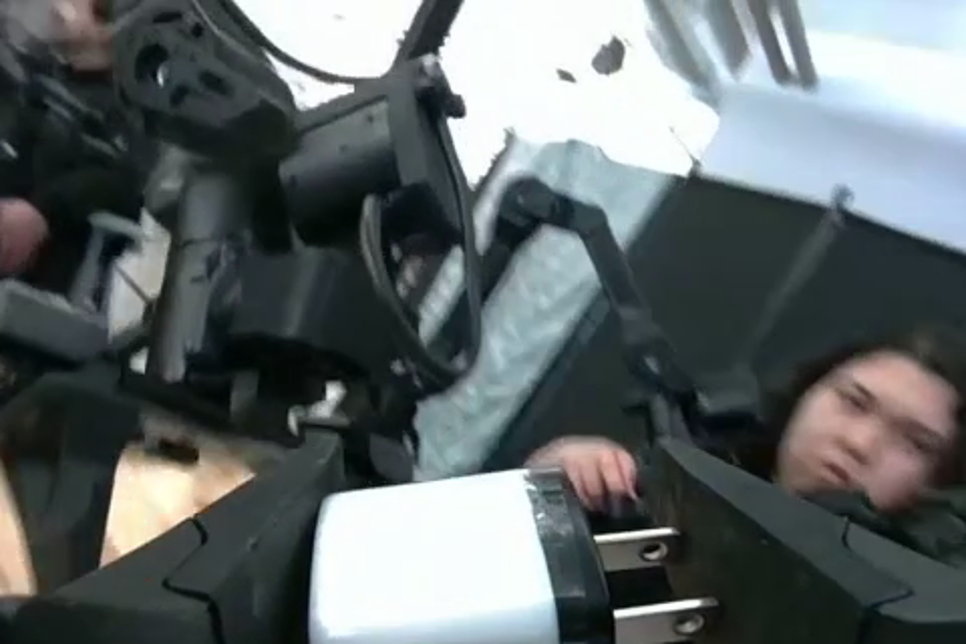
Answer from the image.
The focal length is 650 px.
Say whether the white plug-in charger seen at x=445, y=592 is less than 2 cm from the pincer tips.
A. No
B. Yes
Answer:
A
